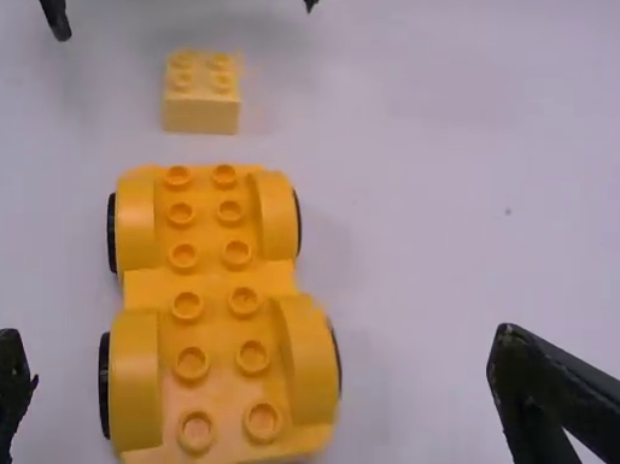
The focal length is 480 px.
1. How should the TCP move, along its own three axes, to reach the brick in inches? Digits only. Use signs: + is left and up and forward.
(+1, +1, +5)
